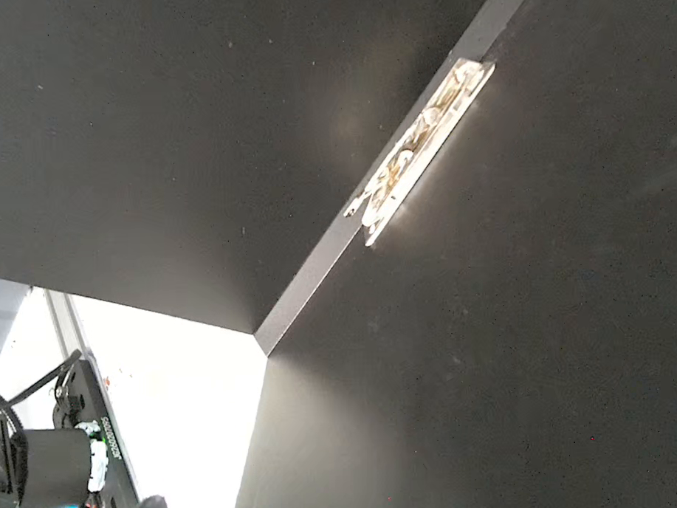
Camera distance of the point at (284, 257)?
300 millimeters
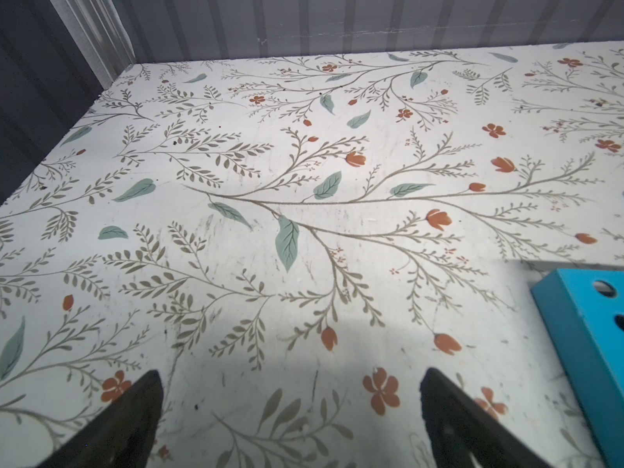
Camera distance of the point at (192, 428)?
114 millimeters
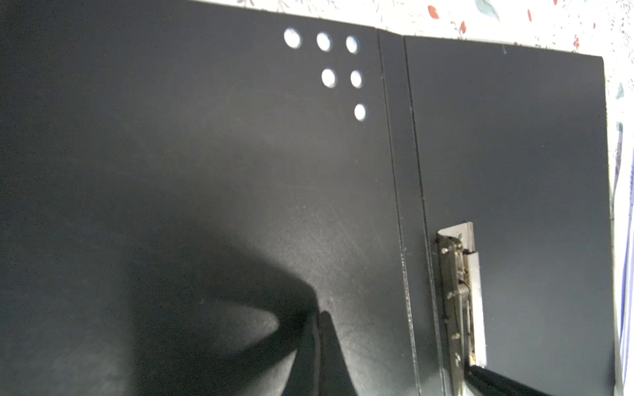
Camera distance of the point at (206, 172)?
81 millimeters
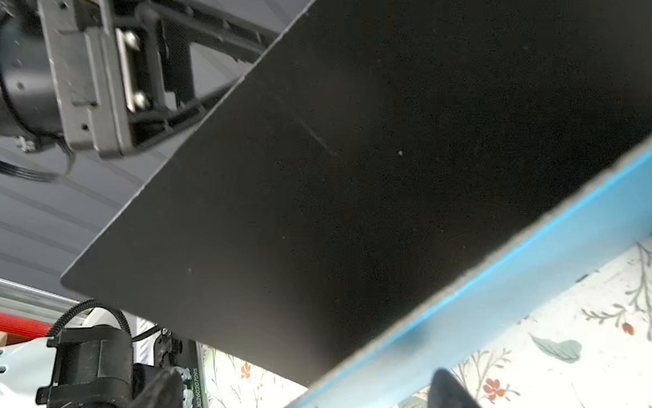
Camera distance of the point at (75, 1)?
138 millimeters
